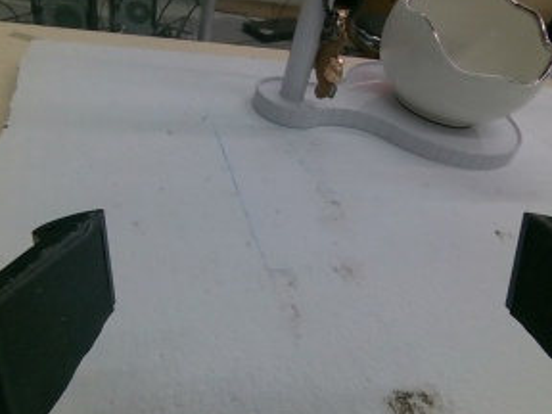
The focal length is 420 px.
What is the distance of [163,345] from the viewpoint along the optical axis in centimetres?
17.0

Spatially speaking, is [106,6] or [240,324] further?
[106,6]

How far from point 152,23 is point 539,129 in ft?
4.695

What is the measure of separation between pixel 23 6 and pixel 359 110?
86.64 inches

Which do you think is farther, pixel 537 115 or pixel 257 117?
pixel 537 115

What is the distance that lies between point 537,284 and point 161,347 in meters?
0.137

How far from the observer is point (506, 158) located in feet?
1.154

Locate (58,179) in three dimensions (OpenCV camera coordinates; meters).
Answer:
(-0.120, -0.015, 0.226)

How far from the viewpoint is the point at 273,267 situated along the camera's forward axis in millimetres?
214

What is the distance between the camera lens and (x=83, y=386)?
151mm

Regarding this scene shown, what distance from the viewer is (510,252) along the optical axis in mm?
268

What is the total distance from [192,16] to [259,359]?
2.291 m

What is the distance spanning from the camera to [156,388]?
0.156 m

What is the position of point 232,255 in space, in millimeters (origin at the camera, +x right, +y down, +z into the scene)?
(-22, 25, 214)

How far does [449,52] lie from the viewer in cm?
39.6

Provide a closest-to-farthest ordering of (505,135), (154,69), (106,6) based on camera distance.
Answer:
(154,69)
(505,135)
(106,6)

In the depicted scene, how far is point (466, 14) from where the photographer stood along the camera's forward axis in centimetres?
36.8

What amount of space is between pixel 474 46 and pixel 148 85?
0.971ft

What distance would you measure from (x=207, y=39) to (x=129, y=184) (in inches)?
68.73

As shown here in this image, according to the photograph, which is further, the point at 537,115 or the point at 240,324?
the point at 537,115

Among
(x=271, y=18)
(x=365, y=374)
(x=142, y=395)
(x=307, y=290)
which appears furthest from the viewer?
(x=271, y=18)

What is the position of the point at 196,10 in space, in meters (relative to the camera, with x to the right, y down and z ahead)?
(-0.433, -1.067, 2.240)

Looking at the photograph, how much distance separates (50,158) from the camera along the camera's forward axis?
23.7 centimetres
